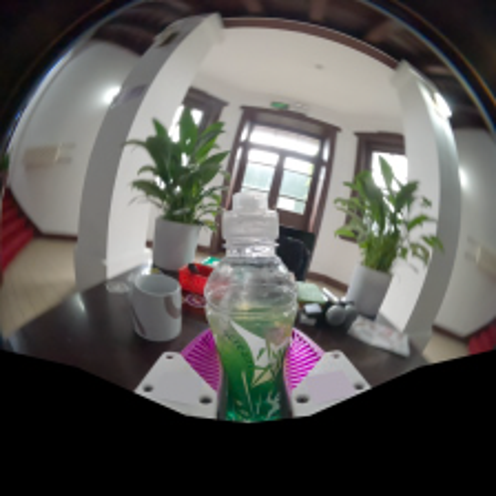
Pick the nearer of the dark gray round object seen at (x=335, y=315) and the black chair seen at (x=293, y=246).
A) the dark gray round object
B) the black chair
A) the dark gray round object
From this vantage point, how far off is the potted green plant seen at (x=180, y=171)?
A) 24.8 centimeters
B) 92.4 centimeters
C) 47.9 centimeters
C) 47.9 centimeters
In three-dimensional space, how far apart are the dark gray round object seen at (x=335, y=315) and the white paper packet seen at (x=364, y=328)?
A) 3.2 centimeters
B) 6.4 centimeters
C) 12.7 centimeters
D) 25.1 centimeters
C) 12.7 centimeters
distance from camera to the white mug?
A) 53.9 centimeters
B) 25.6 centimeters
B) 25.6 centimeters
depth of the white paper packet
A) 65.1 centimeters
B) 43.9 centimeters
B) 43.9 centimeters
